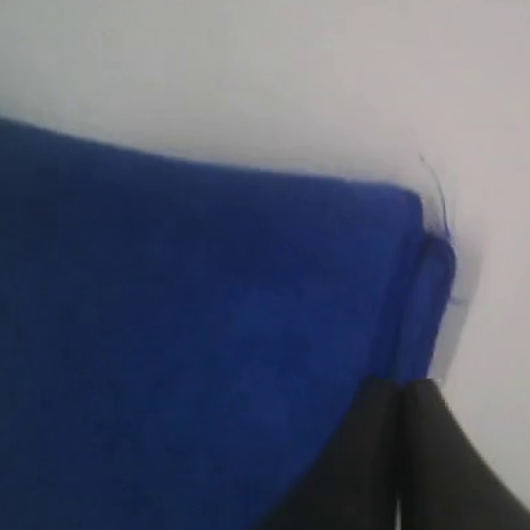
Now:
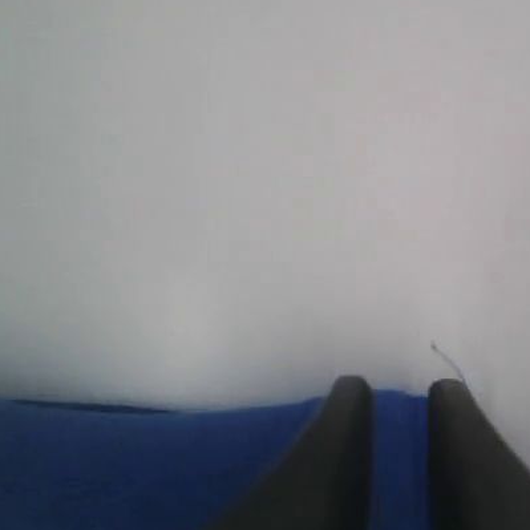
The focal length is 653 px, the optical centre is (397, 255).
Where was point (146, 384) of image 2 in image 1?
[187, 147]
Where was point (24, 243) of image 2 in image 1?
out of view
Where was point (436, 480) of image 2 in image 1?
on the gripper
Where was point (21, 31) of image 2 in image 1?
out of view
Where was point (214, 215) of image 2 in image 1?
[271, 14]
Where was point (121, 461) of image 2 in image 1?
[169, 202]
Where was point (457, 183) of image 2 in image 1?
[489, 41]
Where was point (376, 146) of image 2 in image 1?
out of view
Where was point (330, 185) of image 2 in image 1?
[380, 14]
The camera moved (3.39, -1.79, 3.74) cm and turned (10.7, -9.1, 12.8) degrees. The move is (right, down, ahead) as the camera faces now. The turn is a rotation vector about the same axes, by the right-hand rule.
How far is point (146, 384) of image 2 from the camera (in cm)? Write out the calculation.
Same point in image 1: (187, 147)
Lens distortion: small
Corrected for the turn = (187, 147) rotated by (-10.7, 9.1, -12.8) degrees = (293, 307)
Disparity in x = 293 - 146 = 147 px
Pixels from centre = 293 - 397 = -104 px
Depth = (focal length * move right - pixels from centre * move ahead) / disparity = (653 * 3.39 - (-104) * 3.74) / 147 = (2213.67 - (-388.96)) / 147 = 2602.63 / 147 = 17.7 cm
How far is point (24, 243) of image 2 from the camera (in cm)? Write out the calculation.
Same point in image 1: out of view, so can't triangulate
Estimated depth: about 19.5 cm
